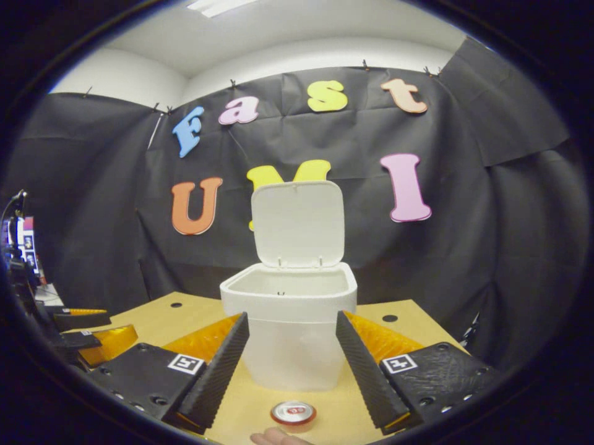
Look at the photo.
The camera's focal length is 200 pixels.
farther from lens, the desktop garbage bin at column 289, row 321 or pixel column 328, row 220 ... Pixel column 328, row 220.
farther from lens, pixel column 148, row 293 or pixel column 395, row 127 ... Pixel column 148, row 293.
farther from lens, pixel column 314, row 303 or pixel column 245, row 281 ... Pixel column 245, row 281.
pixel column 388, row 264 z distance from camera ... 0.671m.
